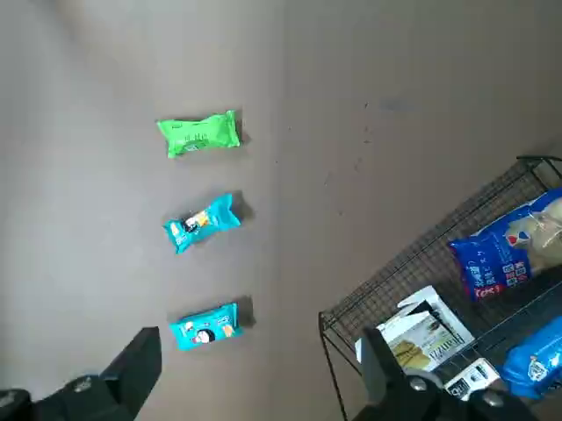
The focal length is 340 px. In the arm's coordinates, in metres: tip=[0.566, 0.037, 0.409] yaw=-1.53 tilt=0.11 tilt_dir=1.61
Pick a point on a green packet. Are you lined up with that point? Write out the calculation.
Green packet: at (213, 132)
Spot straight below the gripper: (304, 216)
Gap right in the picture ~ -0.137 m
Gap up in the picture ~ 0.135 m
Picture right, in the arm's axes = (cos(yaw), sin(yaw)) = (cos(-1.53), sin(-1.53)) = (0.041, -0.999)
Picture up, in the arm's axes = (-sin(yaw), cos(yaw)) = (0.999, 0.041)
Move = gap right * picture right + gap up * picture up = -0.137 * (0.041, -0.999) + 0.135 * (0.999, 0.041) = (0.129, 0.142) m
New position = tip + move = (0.566, 0.037) + (0.129, 0.142) = (0.695, 0.179) m
Length of the move = sqrt(0.129**2 + 0.142**2) = 0.192 m
Lined up (within 0.02 m)? 0.192 >= 0.02, so no
